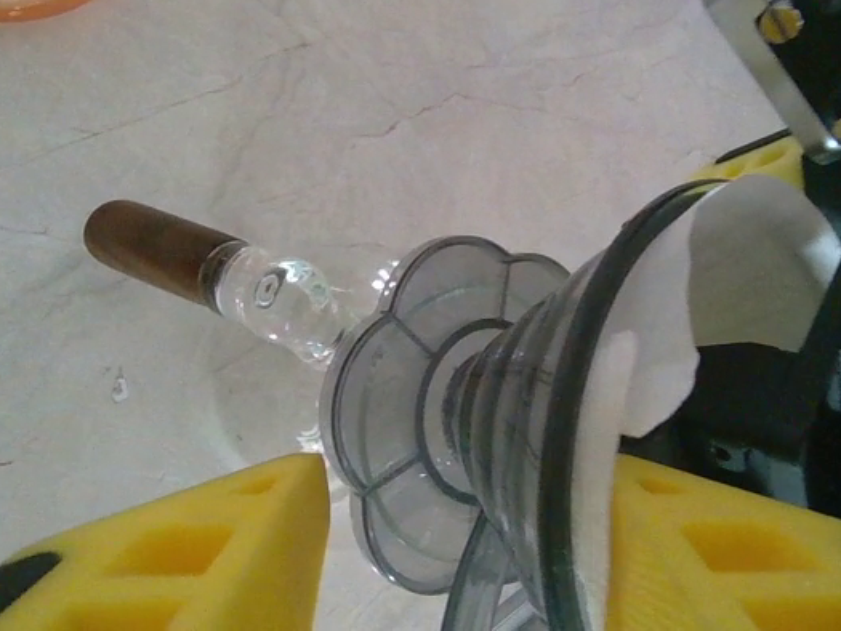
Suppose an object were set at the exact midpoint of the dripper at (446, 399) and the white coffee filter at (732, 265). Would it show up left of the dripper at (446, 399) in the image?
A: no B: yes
A
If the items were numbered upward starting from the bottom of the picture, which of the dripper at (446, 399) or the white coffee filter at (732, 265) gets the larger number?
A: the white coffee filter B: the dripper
A
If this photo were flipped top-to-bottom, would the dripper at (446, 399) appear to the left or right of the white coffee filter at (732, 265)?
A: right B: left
B
